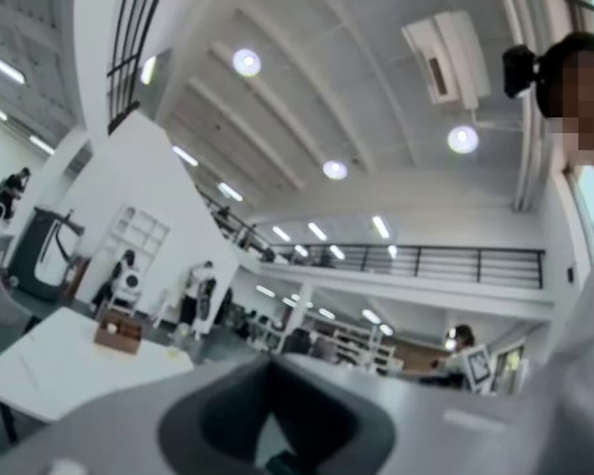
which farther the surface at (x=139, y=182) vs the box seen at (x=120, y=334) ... The surface at (x=139, y=182).
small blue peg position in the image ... Not in the image.
